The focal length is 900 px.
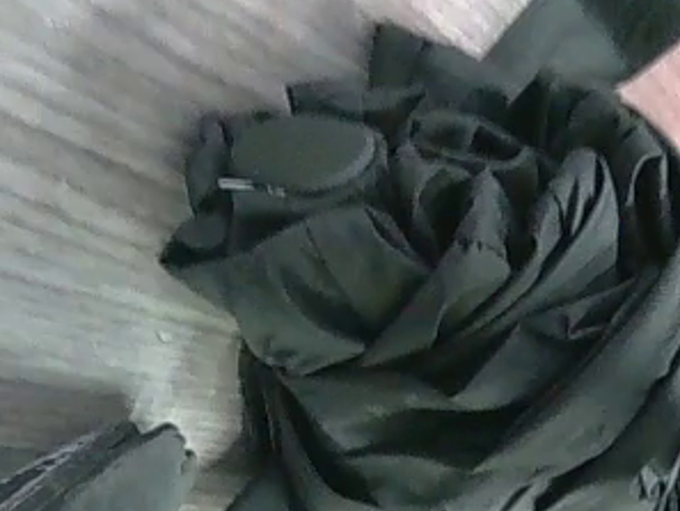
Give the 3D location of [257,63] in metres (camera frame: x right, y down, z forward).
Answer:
(-0.013, -0.031, 0.151)

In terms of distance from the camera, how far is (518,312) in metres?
0.118

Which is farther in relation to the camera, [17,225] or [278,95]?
[278,95]

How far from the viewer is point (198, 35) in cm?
14.1

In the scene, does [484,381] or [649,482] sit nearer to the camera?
[484,381]

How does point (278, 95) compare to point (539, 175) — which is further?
point (278, 95)

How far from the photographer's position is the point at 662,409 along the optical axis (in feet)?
0.426

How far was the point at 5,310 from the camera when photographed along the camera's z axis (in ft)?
0.432

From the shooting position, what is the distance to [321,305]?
120mm

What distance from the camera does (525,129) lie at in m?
0.139

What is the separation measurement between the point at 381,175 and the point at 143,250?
4.3cm

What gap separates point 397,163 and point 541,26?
89 millimetres

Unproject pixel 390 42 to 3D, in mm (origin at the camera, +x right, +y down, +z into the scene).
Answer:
(10, -38, 167)

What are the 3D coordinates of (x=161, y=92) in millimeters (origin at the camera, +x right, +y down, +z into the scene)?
(-26, -24, 139)

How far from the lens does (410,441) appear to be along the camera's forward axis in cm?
13.2

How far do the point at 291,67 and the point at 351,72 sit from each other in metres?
0.014

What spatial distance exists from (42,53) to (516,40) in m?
0.105

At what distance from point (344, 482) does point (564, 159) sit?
61mm

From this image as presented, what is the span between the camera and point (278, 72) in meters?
0.154

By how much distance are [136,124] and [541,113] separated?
6.0 centimetres

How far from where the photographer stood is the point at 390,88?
0.535 feet
